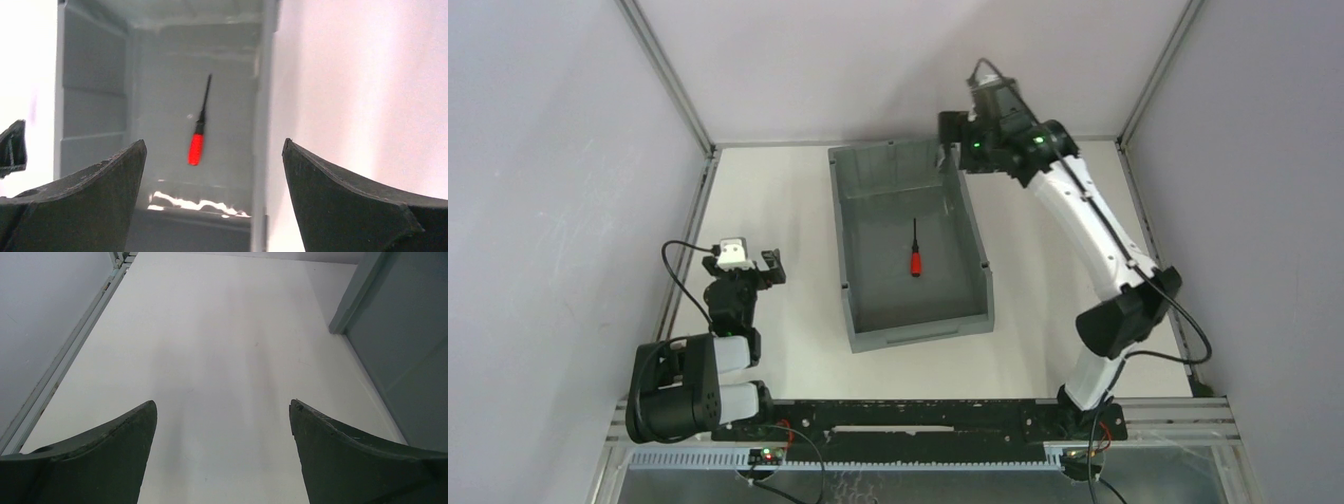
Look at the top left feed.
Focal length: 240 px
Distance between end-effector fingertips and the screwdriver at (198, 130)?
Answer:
The distance separating the screwdriver at (198, 130) from the fingertips is 296 mm.
